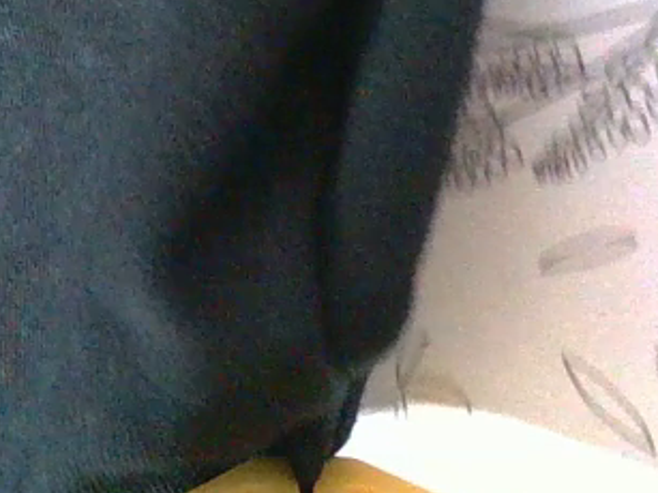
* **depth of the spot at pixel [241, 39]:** 88 mm.
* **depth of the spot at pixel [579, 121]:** 89 mm.
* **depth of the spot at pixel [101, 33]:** 98 mm.
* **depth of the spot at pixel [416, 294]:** 105 mm.
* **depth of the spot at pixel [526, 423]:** 105 mm.
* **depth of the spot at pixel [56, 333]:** 114 mm.
